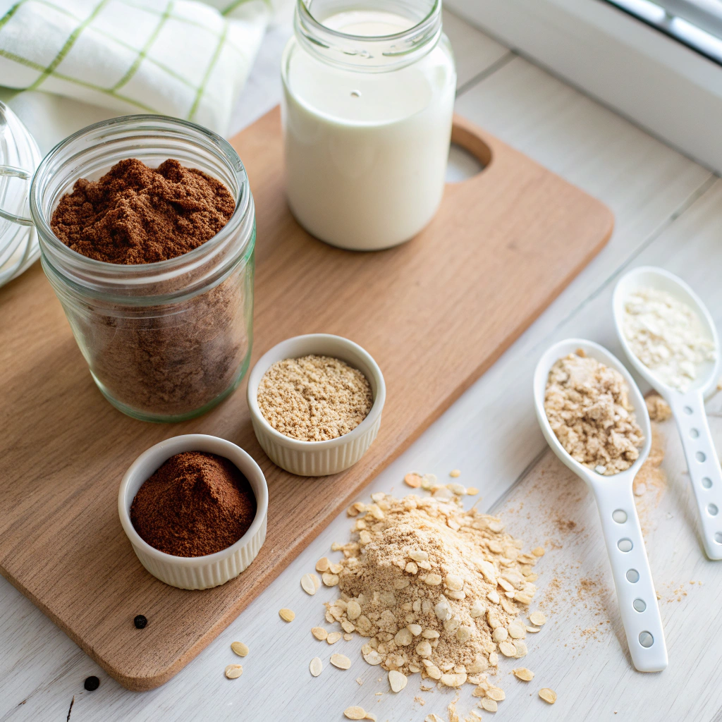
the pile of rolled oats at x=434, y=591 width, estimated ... 92 mm
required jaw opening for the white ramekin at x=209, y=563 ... 62 mm
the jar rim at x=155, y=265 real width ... 87 mm
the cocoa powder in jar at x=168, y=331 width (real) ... 70 mm
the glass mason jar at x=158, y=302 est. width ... 82 mm
